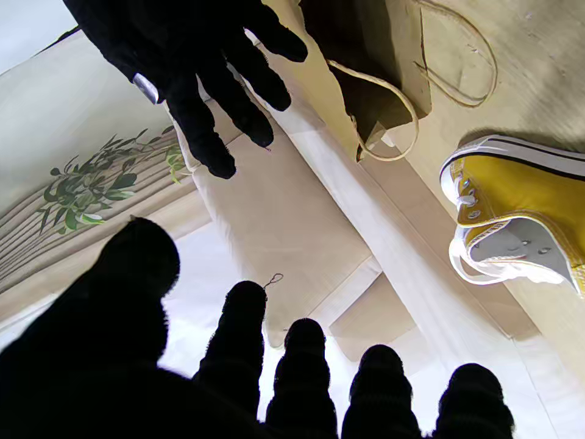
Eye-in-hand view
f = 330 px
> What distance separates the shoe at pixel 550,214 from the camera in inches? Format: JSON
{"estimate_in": 8.7}
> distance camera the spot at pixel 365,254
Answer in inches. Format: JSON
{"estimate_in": 22.6}
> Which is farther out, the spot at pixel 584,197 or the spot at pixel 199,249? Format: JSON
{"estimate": "spot at pixel 199,249"}
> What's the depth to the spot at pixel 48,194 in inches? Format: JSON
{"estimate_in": 29.2}
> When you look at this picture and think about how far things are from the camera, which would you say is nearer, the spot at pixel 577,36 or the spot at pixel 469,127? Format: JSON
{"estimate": "spot at pixel 577,36"}
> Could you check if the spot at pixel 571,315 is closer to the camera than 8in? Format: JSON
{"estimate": false}
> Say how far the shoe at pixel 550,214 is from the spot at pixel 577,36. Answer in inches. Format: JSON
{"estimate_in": 4.0}
